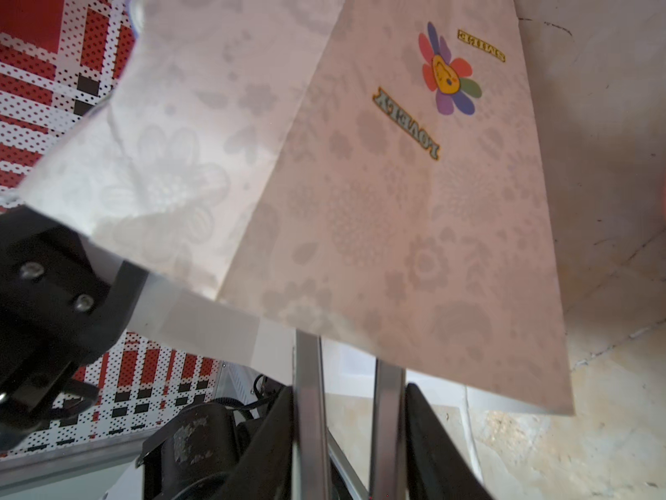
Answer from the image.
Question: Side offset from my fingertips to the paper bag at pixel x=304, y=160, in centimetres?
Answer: Roughly 1.1 centimetres left.

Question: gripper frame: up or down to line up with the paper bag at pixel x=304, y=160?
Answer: It's up.

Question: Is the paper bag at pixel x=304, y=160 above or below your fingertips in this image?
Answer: In the image, the paper bag at pixel x=304, y=160 is above the fingertips.

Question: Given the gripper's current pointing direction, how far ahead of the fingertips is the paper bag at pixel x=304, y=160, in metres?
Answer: Around 0.019 metres to go.

